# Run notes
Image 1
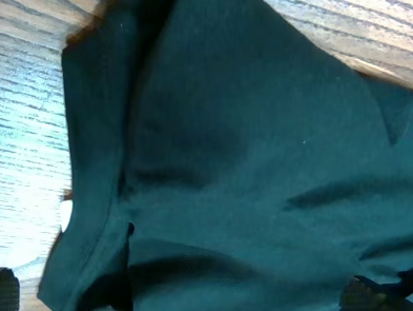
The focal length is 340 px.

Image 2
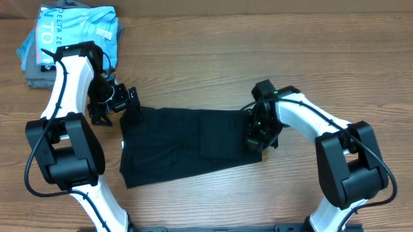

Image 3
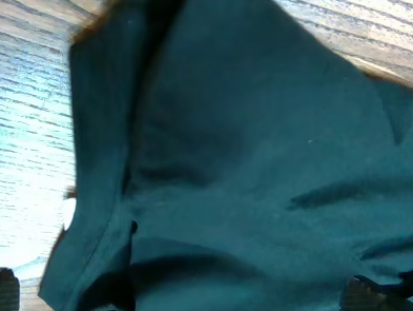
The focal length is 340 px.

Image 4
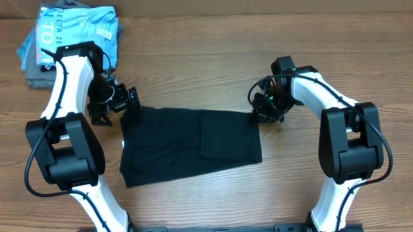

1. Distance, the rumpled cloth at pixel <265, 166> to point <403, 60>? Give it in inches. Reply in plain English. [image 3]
Roughly 3.0 inches in a straight line.
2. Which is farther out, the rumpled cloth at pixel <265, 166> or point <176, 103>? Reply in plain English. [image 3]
The rumpled cloth at pixel <265, 166> is deeper.
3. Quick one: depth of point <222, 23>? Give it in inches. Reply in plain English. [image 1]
It's about 5.0 inches away.
